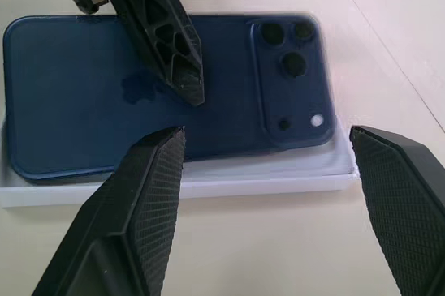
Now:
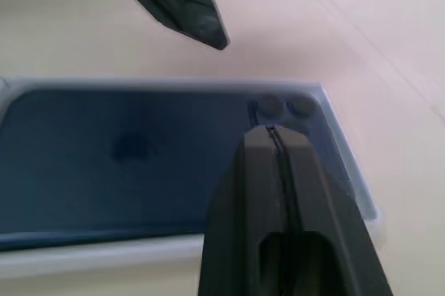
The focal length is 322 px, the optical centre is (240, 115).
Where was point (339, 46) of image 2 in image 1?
[336, 21]
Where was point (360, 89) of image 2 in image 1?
[347, 59]
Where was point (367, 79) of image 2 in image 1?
[355, 52]
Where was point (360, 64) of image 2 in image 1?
[352, 39]
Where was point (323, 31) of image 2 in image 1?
[324, 6]
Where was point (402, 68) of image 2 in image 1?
[389, 48]
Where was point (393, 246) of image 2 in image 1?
[344, 179]
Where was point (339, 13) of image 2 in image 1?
out of view
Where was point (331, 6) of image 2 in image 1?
out of view
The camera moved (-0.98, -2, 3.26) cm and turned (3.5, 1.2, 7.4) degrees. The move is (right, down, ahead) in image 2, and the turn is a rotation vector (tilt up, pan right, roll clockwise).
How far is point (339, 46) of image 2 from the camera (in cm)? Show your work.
Match in image 1: (336, 21)
Lens distortion: small
Without the rotation = (336, 21) rotated by (-3.5, -1.2, -7.4) degrees = (316, 32)
Disparity in x = 316 − 339 = -23 px
Pixels from centre = 316 − 240 = 76 px
Depth = (focal length × move right − pixels from centre × move ahead) / disparity = (322 × (-0.98) − 76 × 3.26) / (-23) = (-315.56 − 247.76) / (-23) = -563.32 / (-23) = 24.5 cm
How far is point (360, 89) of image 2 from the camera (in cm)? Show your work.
Match in image 1: (347, 59)
Lens distortion: small
Without the rotation = (347, 59) rotated by (-3.5, -1.2, -7.4) degrees = (332, 67)
Disparity in x = 332 − 360 = -28 px
Pixels from centre = 332 − 240 = 92 px
Depth = (focal length × move right − pixels from centre × move ahead) / disparity = (322 × (-0.98) − 92 × 3.26) / (-28) = (-315.56 − 299.92) / (-28) = -615.48 / (-28) = 22.0 cm
